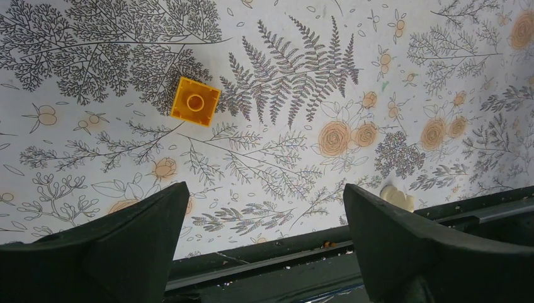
**Question:** does the tool need to go right to center on the small yellow rectangular block located at (197, 96)
True or false?
**Answer:** False.

**Question:** How far must you still advance to be level with the small yellow rectangular block located at (197, 96)? No need to be exact. Spell it out.
**Answer:** Nine centimetres.

